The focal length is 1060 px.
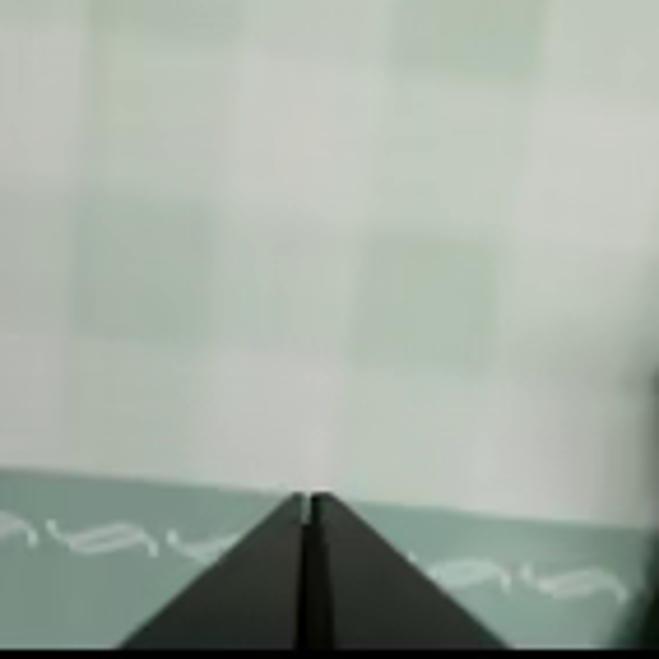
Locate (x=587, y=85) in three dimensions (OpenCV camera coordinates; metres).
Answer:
(0.072, -0.069, 0.300)

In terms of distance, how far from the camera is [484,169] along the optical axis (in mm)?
304

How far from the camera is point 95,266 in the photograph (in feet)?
0.991

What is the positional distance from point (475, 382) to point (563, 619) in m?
0.088

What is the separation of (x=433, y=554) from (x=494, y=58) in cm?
15.3

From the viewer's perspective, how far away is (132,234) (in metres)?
0.300

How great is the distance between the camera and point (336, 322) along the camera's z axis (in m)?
0.313

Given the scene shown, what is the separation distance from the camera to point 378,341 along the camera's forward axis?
0.315 metres

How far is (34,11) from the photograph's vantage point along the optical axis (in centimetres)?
28.0

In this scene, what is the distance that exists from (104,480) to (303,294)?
0.083 meters

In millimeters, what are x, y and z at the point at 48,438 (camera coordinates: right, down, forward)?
(-84, 33, 315)

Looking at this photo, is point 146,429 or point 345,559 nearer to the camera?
point 345,559

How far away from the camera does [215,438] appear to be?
320 mm

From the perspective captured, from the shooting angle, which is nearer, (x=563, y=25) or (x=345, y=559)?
(x=345, y=559)

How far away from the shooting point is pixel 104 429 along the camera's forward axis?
0.316 m

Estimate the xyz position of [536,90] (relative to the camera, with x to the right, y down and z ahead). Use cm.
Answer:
(5.8, -6.7, 29.9)

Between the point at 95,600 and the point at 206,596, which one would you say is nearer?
the point at 206,596

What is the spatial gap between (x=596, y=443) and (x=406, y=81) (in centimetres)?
12.6

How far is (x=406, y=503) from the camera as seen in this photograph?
33.1cm

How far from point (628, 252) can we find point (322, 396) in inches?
3.93

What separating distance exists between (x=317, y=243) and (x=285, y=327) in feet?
0.087
